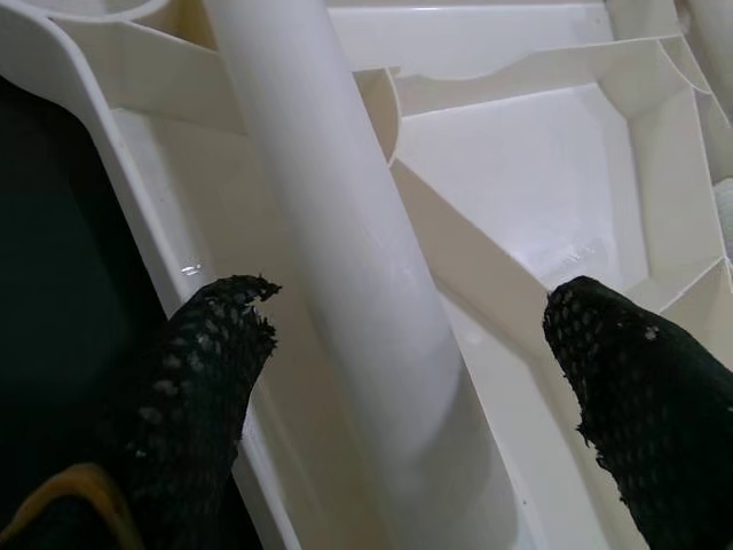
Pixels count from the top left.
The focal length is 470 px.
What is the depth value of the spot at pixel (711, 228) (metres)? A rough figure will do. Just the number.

0.25

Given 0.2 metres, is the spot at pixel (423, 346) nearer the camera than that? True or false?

True.

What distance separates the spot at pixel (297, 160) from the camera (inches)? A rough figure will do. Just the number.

4

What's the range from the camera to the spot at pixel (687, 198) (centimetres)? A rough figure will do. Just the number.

27

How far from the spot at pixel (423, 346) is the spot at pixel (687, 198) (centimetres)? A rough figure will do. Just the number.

25

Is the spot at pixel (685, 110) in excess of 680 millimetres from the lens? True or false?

False.

